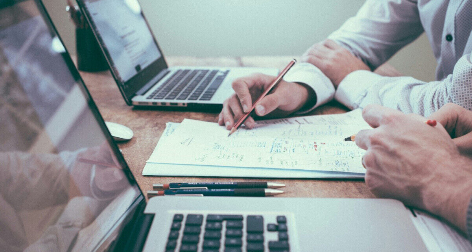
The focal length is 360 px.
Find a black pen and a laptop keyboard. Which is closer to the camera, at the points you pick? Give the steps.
Black pen: pixel (217, 192), depth ≈ 37.3 cm
Laptop keyboard: pixel (189, 85), depth ≈ 66.6 cm
Compare the depths: 37.3 < 66.6
Closer: black pen
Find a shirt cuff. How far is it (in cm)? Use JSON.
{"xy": [312, 82], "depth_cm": 60.3}
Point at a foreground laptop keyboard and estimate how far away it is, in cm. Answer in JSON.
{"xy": [227, 233], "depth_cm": 30.9}
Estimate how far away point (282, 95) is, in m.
0.54
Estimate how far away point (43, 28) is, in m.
0.30
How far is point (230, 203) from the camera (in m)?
0.35
